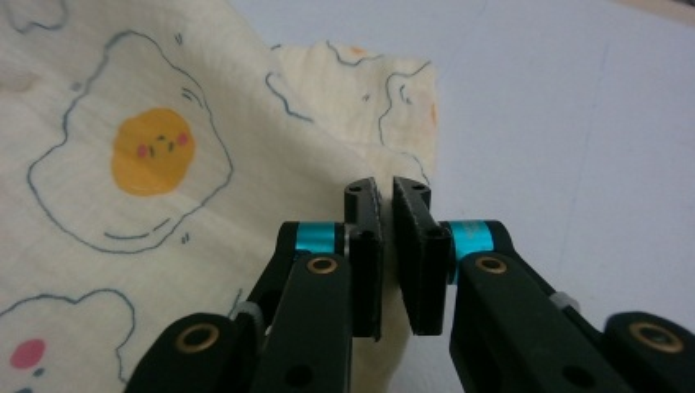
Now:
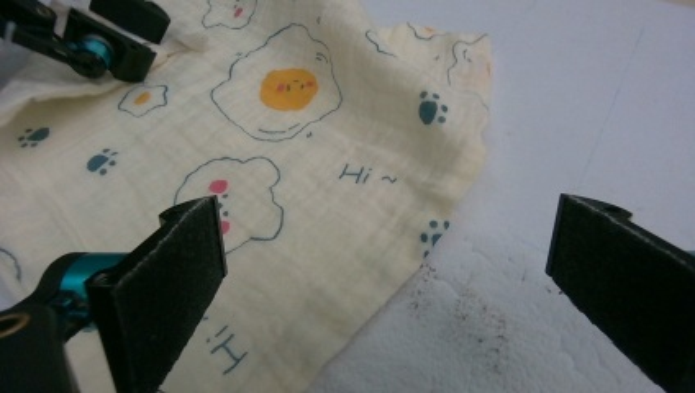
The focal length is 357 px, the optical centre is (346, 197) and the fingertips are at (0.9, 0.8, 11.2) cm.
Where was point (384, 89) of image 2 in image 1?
[300, 169]
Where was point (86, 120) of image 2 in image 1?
out of view
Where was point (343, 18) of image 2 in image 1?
[226, 48]
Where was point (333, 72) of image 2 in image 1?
[214, 124]
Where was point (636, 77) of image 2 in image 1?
[607, 118]
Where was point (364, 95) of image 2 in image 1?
[269, 170]
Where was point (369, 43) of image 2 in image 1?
[273, 96]
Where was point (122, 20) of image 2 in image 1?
out of view
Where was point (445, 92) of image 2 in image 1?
[375, 158]
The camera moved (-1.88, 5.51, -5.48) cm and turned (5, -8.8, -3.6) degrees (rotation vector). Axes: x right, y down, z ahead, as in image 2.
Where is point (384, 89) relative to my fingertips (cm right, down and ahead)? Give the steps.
In image 1: (300, 169)
Lens distortion: small
With the camera's turn undone = (300, 169) rotated by (-5, 8.8, 3.6) degrees = (356, 199)
Parallax in y = 199 - 89 = 110 px
Pixels from centre = 199 - 197 = 2 px
Depth = (focal length * move down - pixels from centre * move ahead) / parallax = (357 * 5.51 - 2 * (-5.48)) / 110 = (1967.07 - (-10.96)) / 110 = 1978.03 / 110 = 18.0 cm
Right of the camera = (x - centre x) * depth / focal length = (384 - 346) * 18.0 / 357 = 1.9 cm
Down from the camera = (y - centre y) * depth / focal length = (89 - 197) * 18.0 / 357 = -5.4 cm
From the fingertips = (right, down, depth) - fingertips = (1.9, -5.4, 18.0) - (0.9, 0.8, 11.2) = (1.0, -6.2, 6.8) cm
Would the fingertips close on that exact spot? no
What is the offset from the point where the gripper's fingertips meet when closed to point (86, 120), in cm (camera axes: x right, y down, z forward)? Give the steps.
In image 1: out of view, so can't triangulate
Depth by eye ~ 19.6 cm
Right of the camera ~ -14.5 cm
Down from the camera ~ -4.3 cm
From the fingertips = (right, down, depth) - fingertips = (-14.5, -4.3, 19.6) - (0.9, 0.8, 11.2) = (-15.4, -5.1, 8.4) cm
Would the fingertips close on that exact spot? no
